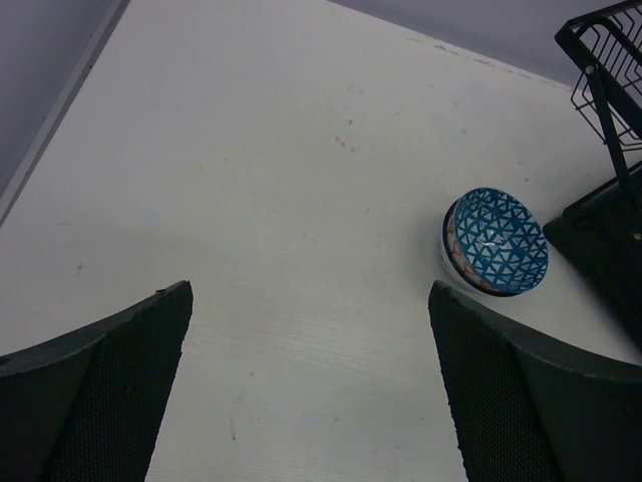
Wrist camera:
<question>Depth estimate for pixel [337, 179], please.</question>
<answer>about 0.465 m</answer>
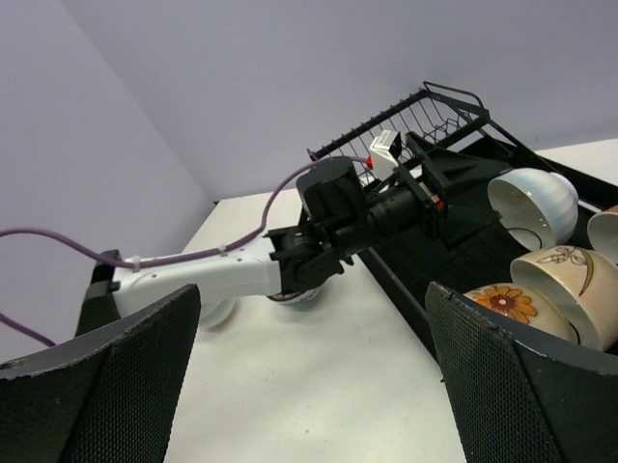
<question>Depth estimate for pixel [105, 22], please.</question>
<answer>about 0.870 m</answer>
